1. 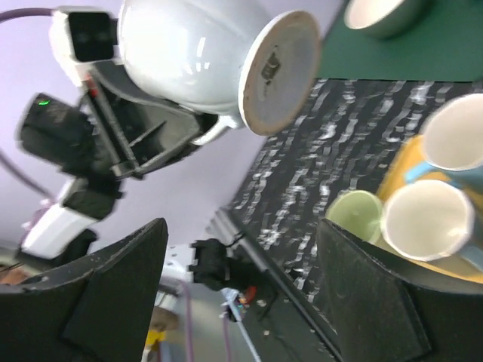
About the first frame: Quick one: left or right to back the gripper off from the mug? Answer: Left
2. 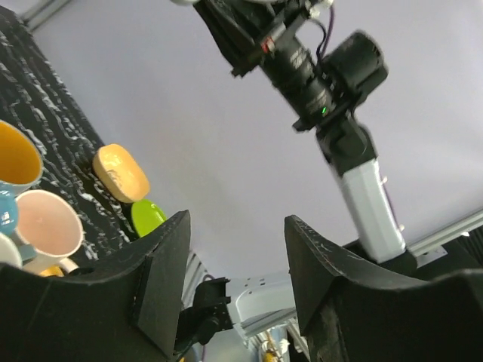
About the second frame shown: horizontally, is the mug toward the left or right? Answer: Left
